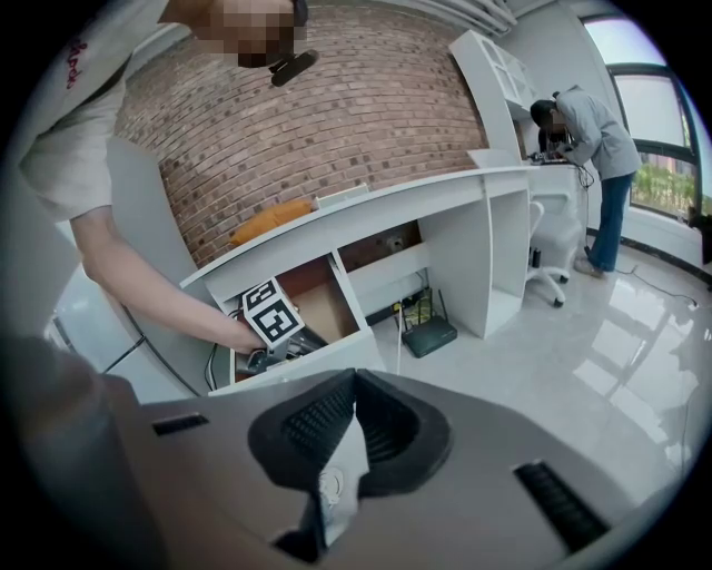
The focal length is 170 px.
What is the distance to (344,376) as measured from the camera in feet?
0.315

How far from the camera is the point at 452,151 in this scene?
0.878 meters

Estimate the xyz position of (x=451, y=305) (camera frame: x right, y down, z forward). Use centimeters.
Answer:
(52.9, 10.5, 88.0)

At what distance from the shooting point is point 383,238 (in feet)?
3.117

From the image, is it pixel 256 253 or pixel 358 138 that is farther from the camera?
pixel 358 138

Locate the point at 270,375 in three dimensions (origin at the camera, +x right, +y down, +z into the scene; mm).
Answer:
(-122, 124, 204)

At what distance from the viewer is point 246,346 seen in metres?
0.239

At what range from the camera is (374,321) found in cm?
107.9

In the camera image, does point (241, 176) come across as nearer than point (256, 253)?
No

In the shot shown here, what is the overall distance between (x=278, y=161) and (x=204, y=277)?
0.706 m

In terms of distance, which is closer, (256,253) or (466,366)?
(256,253)

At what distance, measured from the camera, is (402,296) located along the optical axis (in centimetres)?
107.4

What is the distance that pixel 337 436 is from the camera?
0.087 m

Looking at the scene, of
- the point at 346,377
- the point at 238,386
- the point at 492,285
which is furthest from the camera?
the point at 492,285

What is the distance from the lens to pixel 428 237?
816mm

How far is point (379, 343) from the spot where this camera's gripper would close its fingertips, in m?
0.899

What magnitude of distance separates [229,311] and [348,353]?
34.4 centimetres

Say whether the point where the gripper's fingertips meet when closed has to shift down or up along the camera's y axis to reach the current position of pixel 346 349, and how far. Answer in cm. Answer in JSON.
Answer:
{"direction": "down", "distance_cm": 3.1}

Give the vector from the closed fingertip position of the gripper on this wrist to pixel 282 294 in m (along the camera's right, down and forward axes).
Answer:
(-0.104, -0.042, 0.127)

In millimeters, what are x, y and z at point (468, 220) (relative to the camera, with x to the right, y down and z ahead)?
(416, -248, 539)

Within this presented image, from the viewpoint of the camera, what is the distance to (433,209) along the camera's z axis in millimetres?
404

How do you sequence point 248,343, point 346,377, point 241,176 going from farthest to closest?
point 241,176
point 248,343
point 346,377

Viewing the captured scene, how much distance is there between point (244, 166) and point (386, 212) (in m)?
0.799

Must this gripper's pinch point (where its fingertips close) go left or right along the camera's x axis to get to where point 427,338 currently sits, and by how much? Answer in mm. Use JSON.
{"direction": "right", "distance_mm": 363}

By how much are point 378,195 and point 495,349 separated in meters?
0.868

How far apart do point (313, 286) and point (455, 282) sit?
677 millimetres

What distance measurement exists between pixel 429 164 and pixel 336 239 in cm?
98.3
